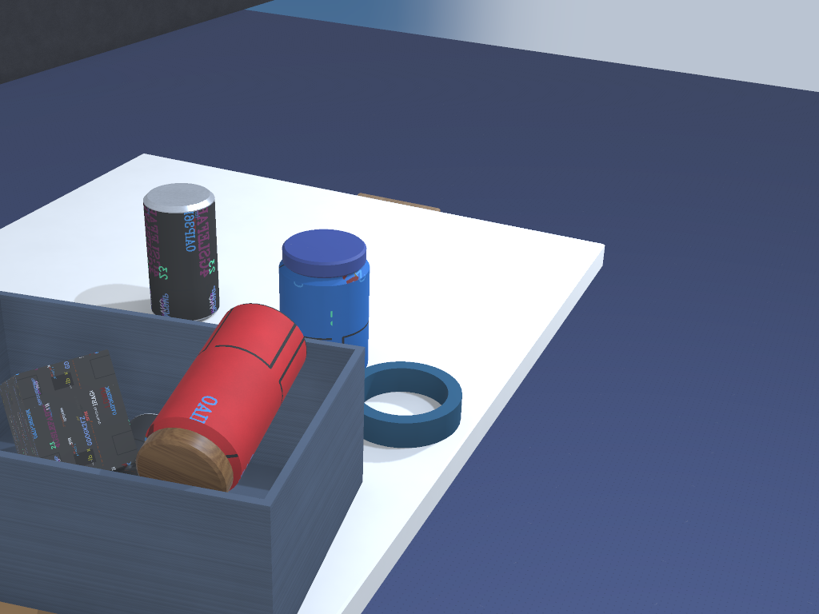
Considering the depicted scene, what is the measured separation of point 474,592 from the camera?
2.074 m

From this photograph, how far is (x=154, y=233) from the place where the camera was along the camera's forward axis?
110.6 centimetres

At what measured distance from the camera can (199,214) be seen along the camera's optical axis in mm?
1101

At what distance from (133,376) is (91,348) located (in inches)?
1.56

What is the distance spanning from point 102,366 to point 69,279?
17.19 inches

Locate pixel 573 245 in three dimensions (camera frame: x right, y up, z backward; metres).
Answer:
(0.183, 0.069, -1.339)

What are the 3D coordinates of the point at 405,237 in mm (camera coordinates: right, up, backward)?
(-5, 78, -1344)

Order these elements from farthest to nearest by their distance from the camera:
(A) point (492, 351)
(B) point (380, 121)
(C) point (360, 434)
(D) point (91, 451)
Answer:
(B) point (380, 121), (A) point (492, 351), (C) point (360, 434), (D) point (91, 451)

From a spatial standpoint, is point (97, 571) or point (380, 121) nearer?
point (97, 571)

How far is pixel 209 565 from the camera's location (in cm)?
73.4

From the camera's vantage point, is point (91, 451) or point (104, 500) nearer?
point (104, 500)

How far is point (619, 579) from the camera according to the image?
2.118m

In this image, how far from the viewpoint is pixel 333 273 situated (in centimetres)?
100.3

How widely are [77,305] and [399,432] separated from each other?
272mm

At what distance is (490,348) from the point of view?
1.124 meters

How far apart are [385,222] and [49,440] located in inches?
25.54

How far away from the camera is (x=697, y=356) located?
2843 millimetres
